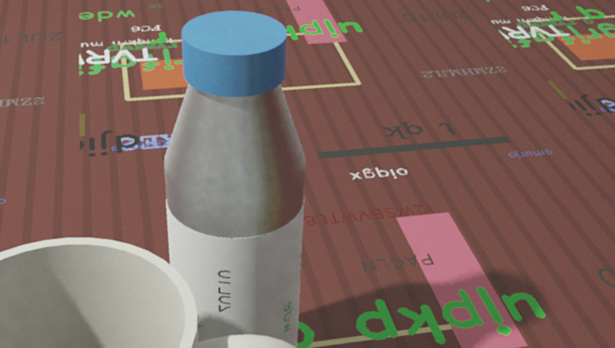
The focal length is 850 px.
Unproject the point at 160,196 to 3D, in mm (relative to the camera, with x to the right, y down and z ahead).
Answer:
(-72, 11, 418)

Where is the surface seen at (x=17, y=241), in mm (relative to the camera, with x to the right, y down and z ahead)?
(-131, 31, 385)

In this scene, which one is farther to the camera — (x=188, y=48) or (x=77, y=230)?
(x=77, y=230)

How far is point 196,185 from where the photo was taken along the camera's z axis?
25.1cm

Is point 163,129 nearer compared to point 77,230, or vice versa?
point 77,230

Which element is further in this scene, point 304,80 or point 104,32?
point 104,32

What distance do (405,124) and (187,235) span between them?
0.247 metres

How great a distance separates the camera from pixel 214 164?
0.247 m

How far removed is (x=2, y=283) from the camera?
0.240 meters

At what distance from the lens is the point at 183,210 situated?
10.17 inches

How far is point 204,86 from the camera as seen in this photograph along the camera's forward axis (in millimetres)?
239

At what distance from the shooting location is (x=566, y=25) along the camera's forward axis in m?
0.614

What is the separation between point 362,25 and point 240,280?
0.364m

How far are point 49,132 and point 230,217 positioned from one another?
24.4 centimetres

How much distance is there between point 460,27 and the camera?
0.603 metres

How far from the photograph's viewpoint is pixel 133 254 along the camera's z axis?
0.241 meters

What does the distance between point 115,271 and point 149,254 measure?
14 millimetres
